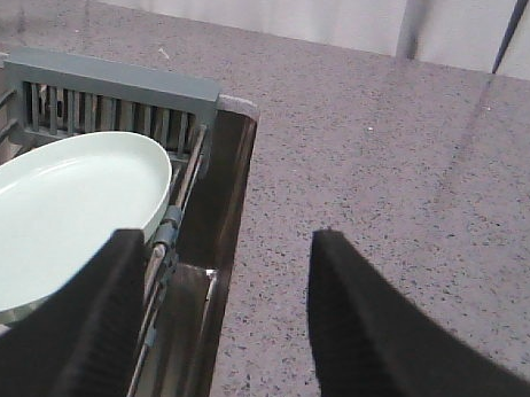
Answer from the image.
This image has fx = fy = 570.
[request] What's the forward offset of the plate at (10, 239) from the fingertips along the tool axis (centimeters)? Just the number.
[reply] 25.1
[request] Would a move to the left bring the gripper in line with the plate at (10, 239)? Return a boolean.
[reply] True
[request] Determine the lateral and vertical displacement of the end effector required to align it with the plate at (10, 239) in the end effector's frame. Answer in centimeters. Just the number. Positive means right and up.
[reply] [-15.5, -15.0]
